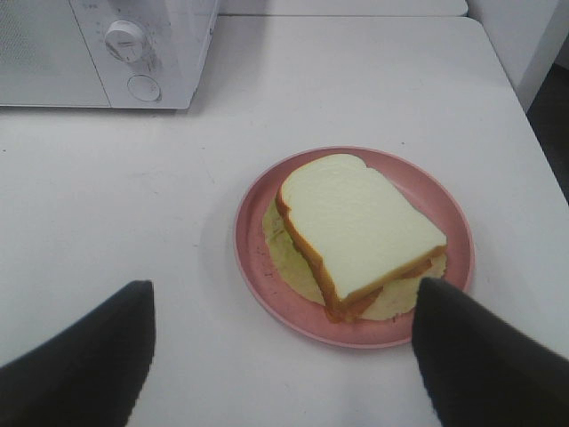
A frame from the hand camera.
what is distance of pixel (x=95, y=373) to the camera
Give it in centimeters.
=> It's roughly 8 cm from the lens.
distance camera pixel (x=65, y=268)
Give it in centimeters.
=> It's about 40 cm away.
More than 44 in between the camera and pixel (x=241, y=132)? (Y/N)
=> N
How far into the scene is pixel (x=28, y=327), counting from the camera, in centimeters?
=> I'd say 37 cm.
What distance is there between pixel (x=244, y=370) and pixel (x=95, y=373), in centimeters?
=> I'd say 27 cm.
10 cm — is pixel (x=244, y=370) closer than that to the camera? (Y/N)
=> N
